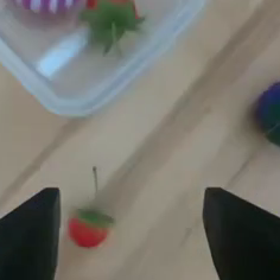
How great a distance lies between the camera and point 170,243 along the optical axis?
27.8cm

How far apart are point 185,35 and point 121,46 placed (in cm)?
4.9

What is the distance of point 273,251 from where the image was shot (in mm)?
73

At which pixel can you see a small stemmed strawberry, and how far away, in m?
(88,228), 0.239 m

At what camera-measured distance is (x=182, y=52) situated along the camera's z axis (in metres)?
0.280

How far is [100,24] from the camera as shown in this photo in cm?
24.3

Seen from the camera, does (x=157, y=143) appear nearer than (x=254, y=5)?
Yes

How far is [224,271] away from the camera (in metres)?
0.095

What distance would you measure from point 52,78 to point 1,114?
0.133 ft

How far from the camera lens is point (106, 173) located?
10.32 inches

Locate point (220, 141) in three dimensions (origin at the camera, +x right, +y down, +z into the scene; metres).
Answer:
(0.058, 0.001, 0.290)

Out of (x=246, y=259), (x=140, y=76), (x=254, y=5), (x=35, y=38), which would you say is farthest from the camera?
(x=254, y=5)

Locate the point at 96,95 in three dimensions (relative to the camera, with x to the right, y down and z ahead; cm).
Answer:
(-3.0, -3.0, 25.9)

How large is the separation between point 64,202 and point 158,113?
0.294 feet

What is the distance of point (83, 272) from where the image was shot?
25.7cm

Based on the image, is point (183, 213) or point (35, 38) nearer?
point (35, 38)

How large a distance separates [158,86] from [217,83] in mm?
47

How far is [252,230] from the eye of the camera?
0.081 meters
